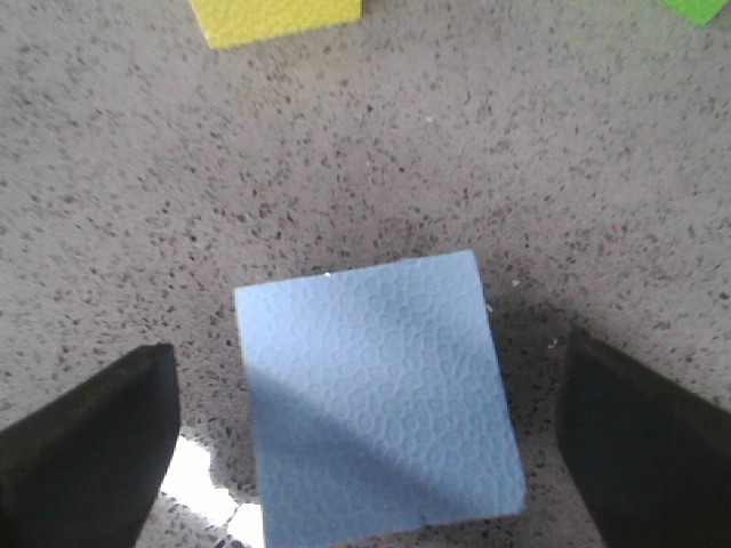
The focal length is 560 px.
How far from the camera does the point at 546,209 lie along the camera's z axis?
20.5 cm

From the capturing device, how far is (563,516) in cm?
18.1

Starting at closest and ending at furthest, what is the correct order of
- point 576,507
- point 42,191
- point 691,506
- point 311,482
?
point 691,506
point 311,482
point 576,507
point 42,191

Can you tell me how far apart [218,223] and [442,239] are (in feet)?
0.265

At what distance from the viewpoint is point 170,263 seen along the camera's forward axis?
0.648ft

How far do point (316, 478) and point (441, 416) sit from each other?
3.1 centimetres

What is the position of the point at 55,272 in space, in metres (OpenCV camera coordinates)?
(-0.108, 0.008, 0.196)

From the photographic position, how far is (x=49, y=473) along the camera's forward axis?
0.066m

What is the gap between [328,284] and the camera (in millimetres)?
136

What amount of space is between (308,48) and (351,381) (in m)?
0.142

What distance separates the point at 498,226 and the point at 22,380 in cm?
17.1

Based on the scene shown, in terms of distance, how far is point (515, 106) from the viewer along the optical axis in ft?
0.706

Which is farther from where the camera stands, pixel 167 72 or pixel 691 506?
pixel 167 72

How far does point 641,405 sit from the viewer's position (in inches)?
3.11

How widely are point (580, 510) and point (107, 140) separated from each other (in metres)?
0.207

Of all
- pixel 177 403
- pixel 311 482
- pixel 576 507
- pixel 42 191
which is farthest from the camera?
pixel 42 191

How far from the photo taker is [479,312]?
0.441 ft

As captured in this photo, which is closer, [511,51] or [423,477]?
[423,477]

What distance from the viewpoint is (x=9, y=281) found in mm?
195

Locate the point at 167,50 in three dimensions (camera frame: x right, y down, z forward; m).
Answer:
(-0.077, -0.076, 0.218)

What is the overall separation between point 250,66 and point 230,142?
0.105ft

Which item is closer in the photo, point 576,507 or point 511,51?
point 576,507

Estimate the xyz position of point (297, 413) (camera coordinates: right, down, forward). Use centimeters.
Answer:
(-1.6, 3.8, 12.8)
